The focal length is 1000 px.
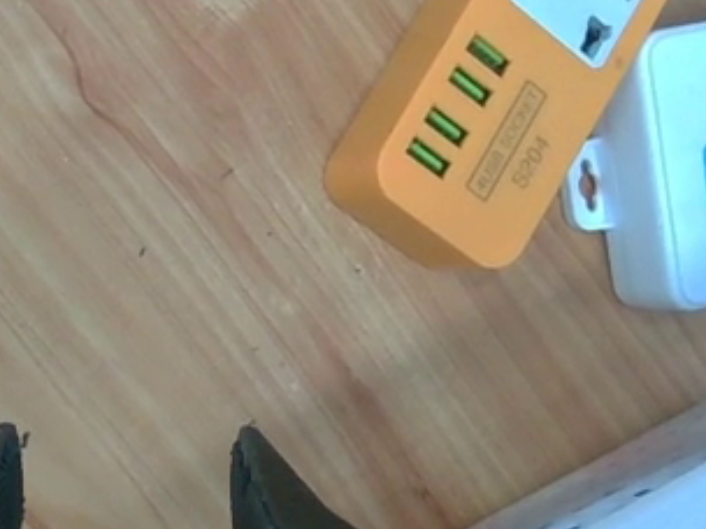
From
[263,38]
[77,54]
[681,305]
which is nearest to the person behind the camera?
[77,54]

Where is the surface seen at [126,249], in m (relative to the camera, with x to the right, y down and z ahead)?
(-0.060, -0.004, 0.261)

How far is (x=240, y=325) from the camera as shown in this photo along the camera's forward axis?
275mm

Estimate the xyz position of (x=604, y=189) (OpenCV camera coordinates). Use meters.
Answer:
(0.072, -0.022, 0.313)

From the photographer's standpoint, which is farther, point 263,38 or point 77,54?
point 263,38

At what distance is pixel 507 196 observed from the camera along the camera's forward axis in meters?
0.272

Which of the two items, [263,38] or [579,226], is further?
[579,226]

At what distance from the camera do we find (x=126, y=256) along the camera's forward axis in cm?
26.1

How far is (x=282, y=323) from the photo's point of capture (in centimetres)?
28.0

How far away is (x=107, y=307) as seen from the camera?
260 mm

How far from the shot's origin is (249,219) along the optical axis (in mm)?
276

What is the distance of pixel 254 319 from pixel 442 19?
0.308 feet

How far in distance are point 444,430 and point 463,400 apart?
0.42 inches

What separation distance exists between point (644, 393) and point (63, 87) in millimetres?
201

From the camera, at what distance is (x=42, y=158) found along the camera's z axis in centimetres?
25.1

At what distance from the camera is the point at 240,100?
0.274m

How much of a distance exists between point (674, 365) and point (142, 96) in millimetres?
187

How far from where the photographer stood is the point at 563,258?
31.8 cm

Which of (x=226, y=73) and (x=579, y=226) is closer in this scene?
(x=226, y=73)

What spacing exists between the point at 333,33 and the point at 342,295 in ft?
0.240

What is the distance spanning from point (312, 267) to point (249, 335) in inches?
1.03

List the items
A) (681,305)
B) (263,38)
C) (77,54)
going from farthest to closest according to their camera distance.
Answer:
(681,305) → (263,38) → (77,54)

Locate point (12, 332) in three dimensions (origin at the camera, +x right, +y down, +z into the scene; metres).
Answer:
(-0.088, 0.018, 0.249)
